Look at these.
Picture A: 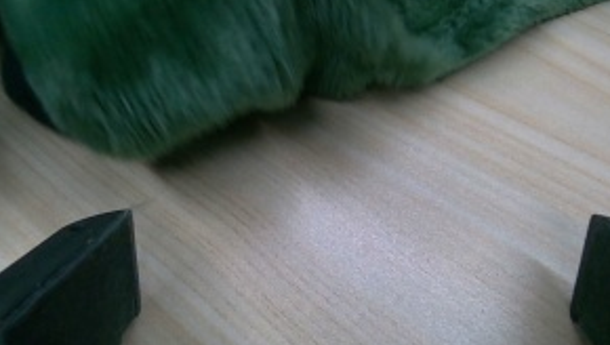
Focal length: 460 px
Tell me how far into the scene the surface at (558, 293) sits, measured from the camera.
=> 0.098 m or so.
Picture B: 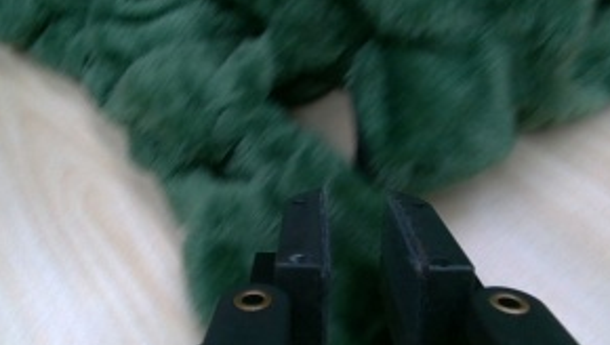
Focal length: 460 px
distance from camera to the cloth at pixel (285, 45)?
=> It's about 0.148 m away.
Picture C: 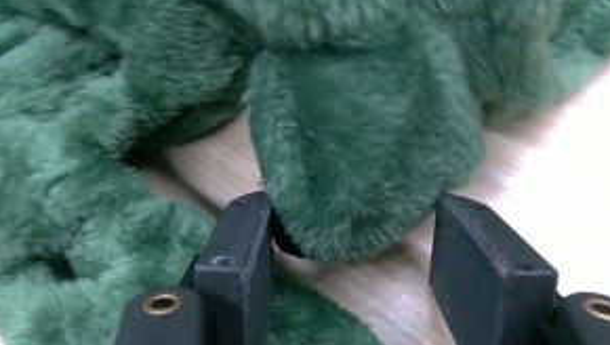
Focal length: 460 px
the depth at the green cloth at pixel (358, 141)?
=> Around 0.084 m.
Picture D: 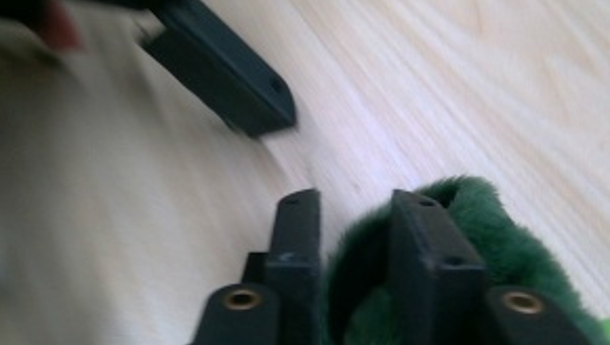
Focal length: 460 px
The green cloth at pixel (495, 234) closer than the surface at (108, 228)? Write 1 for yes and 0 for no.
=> 1
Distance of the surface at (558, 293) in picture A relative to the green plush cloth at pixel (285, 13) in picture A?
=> About 0.082 m apart.
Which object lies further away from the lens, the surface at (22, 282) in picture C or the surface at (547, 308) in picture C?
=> I think the surface at (22, 282) in picture C.
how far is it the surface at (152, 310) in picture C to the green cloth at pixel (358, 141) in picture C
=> Roughly 0.045 m.
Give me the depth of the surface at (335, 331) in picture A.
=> That's 0.094 m.
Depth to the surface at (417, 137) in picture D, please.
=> 0.137 m.
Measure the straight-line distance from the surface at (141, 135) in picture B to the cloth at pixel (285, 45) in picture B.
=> I get 0.054 m.
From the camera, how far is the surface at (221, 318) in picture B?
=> 0.063 m.
